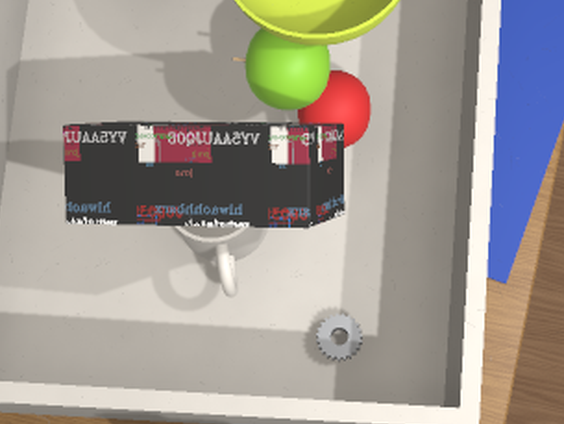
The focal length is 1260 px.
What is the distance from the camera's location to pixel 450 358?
3.239ft

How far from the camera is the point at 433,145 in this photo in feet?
3.50

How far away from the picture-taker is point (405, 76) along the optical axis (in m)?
1.08

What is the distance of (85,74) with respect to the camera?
1.10 metres

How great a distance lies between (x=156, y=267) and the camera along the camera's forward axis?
1059 millimetres

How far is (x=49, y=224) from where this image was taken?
1.07m

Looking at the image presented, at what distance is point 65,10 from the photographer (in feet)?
3.64

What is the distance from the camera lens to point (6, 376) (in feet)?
3.44
